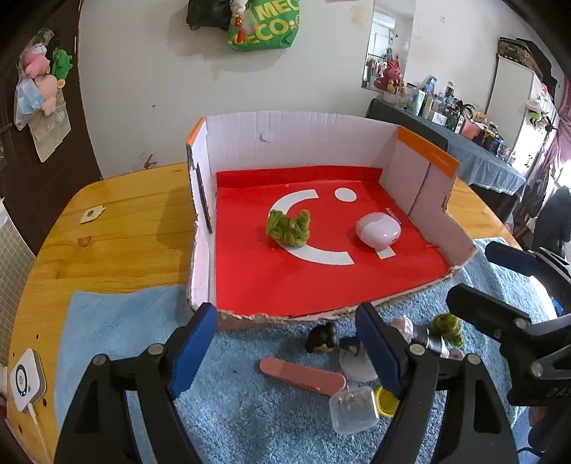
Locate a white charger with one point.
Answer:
[27, 379]

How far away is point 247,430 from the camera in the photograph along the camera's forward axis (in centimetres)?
11.1

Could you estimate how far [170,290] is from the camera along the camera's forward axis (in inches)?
6.99

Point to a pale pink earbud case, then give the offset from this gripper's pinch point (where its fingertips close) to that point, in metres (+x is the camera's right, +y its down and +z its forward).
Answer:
(378, 230), offset (0.098, -0.053, 0.089)

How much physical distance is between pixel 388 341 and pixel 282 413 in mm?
102

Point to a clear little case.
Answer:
(353, 409)

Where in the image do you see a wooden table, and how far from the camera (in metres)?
(107,242), 0.221 metres

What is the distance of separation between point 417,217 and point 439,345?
188mm

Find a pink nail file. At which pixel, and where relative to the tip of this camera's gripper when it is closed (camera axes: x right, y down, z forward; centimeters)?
[301, 370], offset (1.0, 4.8, 0.0)

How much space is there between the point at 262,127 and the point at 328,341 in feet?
0.808

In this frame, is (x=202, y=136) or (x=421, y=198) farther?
(x=421, y=198)

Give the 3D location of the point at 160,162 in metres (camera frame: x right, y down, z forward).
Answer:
(-0.799, -0.539, 1.155)

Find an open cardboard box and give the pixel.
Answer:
(296,143)

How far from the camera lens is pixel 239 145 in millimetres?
252

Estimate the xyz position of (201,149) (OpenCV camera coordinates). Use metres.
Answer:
(-0.086, -0.099, 0.195)

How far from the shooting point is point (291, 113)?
9.40 inches

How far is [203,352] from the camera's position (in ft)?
0.286

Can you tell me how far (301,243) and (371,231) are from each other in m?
0.077

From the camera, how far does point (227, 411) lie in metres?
0.119

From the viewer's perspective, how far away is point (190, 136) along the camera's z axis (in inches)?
5.93

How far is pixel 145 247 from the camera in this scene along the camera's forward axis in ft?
0.728

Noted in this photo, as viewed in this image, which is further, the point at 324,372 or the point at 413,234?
the point at 413,234
